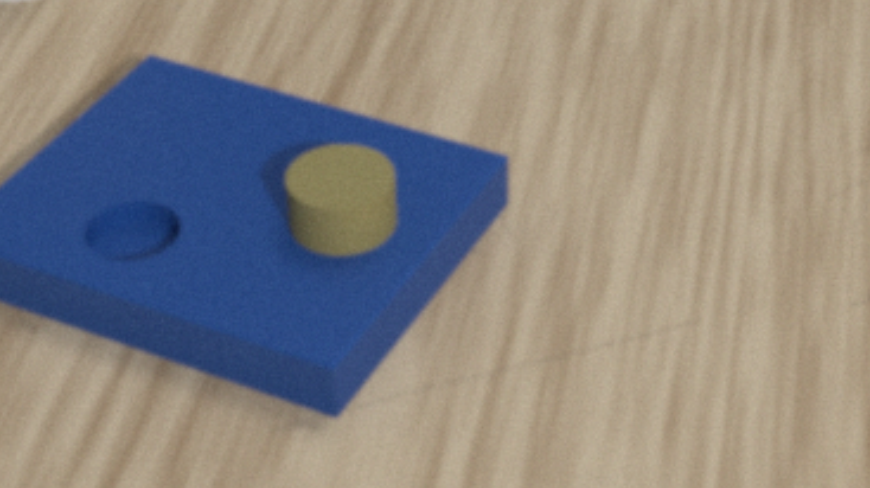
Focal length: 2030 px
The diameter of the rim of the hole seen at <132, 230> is 1.8 cm.
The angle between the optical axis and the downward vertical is 51 degrees.
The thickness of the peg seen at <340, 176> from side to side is 2.1 cm.
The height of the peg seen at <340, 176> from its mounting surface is 1.1 cm.
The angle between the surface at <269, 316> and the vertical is 90 degrees.
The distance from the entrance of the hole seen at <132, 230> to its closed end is 0.5 cm.
